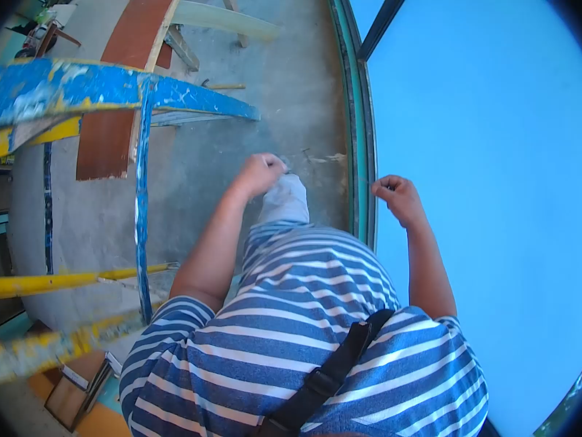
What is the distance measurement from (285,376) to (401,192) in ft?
1.21

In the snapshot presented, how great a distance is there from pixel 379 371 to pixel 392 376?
0.68 inches

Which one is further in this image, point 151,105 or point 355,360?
point 151,105

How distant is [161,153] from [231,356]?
1502 millimetres

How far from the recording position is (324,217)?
1.28 meters

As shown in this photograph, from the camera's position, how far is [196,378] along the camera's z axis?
0.14 meters

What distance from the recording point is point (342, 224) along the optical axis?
129.8cm

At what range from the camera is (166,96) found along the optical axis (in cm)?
36.2

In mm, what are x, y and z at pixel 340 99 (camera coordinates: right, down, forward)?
(315, -743, 1227)

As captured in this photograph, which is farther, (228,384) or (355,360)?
(355,360)

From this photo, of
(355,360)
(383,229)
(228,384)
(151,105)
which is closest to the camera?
(228,384)

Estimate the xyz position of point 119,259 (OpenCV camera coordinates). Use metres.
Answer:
(-1.350, 0.322, 1.351)

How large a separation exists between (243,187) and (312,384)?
0.34 meters

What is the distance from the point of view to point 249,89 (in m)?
1.21

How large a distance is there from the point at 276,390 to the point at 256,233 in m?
0.46

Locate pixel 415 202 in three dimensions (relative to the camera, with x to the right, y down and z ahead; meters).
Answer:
(0.236, -0.030, 0.374)

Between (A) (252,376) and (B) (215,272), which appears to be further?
(B) (215,272)

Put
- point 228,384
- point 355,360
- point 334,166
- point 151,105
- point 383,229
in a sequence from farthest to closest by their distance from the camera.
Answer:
point 334,166 > point 383,229 > point 151,105 > point 355,360 > point 228,384

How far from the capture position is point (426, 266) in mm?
359

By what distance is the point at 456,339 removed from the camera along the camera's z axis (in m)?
0.20

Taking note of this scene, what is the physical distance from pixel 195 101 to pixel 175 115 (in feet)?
1.14

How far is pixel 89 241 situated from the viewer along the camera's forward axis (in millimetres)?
1333

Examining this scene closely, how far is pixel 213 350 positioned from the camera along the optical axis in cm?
16.9
